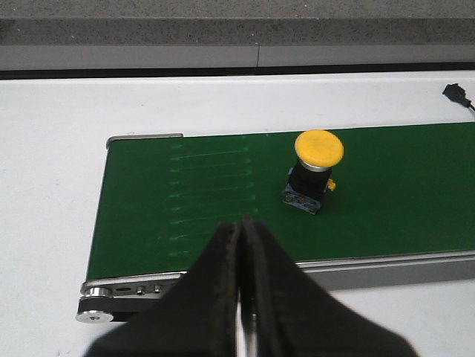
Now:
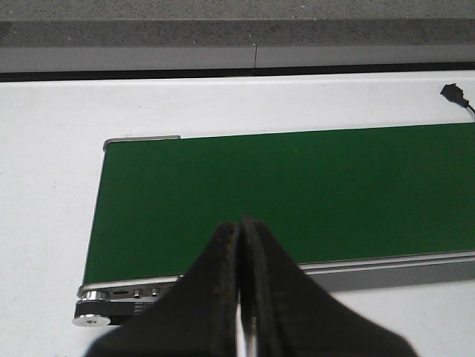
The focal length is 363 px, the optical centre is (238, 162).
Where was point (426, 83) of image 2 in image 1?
[428, 83]
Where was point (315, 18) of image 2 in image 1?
[317, 18]
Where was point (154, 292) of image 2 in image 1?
[156, 289]
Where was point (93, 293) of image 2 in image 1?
[97, 289]
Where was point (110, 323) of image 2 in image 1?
[113, 319]
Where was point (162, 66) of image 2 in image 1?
[165, 64]
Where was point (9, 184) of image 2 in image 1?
[12, 181]
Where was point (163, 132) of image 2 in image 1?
[165, 130]
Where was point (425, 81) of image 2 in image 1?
[427, 81]
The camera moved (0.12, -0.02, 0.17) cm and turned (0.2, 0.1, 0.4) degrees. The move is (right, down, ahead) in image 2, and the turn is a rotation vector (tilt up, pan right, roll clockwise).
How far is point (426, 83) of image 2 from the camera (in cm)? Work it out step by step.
Match in image 1: (428, 83)
Lens distortion: small
Without the rotation = (428, 83) rotated by (-0.2, -0.1, -0.4) degrees = (426, 83)
Parallax in x = 426 - 426 = 0 px, too small to triangulate
Depth: about 56.4 cm
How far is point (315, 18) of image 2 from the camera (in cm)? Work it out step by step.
Match in image 1: (317, 18)
Lens distortion: small
Without the rotation = (317, 18) rotated by (-0.2, -0.1, -0.4) degrees = (315, 19)
Parallax in y = 19 - 18 = 1 px, too small to triangulate
Depth: about 49.0 cm
